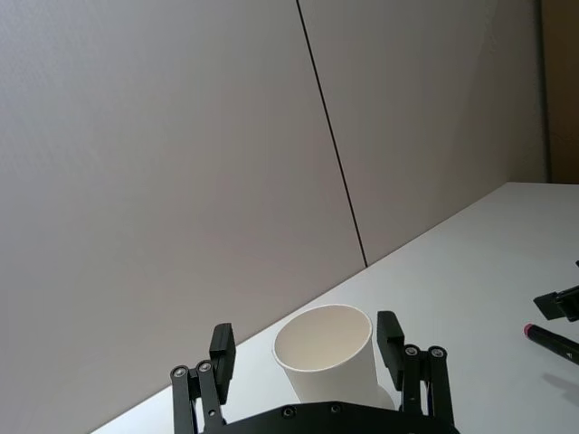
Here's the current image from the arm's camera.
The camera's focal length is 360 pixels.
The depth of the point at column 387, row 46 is 22.6 inches.
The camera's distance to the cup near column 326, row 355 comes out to 13.8 inches.
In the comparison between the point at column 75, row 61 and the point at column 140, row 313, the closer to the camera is the point at column 75, row 61.
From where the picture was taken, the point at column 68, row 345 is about 16.5 inches away.
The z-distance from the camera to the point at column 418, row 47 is 23.6 inches.
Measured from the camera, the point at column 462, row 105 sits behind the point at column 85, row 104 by 10.7 inches.
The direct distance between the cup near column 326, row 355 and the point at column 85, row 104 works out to 14.8 inches.
